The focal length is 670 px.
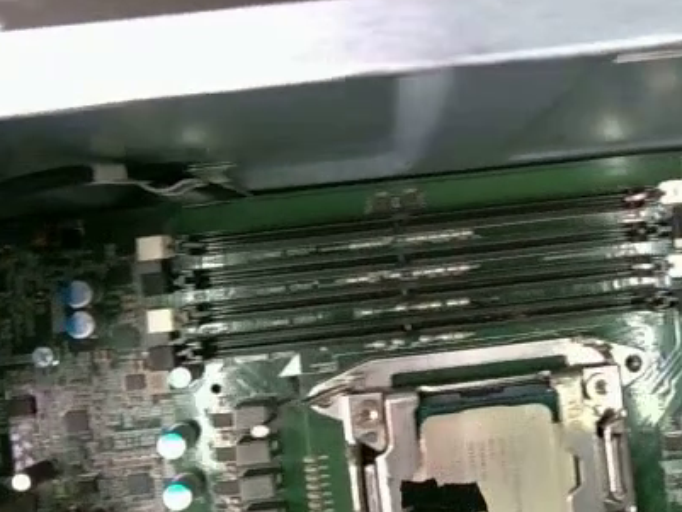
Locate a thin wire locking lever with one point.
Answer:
[616,466]

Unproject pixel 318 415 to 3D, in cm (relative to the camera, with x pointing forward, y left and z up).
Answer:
(20.4, 0.6, -4.8)

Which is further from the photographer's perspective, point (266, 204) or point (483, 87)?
point (266, 204)

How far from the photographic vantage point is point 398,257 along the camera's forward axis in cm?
20.1

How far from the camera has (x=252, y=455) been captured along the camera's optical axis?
0.20m

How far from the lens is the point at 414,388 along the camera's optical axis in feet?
0.65

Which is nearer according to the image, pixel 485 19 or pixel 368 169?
pixel 485 19

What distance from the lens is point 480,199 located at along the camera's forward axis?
20.0cm

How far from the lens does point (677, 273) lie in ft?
0.59

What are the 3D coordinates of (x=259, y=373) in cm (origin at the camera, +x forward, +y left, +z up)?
(20.5, 2.4, -3.5)

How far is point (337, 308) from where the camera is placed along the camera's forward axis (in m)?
0.20

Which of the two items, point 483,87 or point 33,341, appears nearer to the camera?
point 483,87

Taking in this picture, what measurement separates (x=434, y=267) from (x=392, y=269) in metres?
0.01

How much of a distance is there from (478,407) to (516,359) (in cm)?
1.9

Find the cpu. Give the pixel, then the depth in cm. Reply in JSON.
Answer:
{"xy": [511, 465], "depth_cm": 19.2}

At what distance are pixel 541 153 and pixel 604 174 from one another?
0.03m

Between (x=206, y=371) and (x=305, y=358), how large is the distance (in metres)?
0.03

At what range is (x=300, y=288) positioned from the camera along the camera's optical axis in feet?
0.67

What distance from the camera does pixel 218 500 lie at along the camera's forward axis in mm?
206
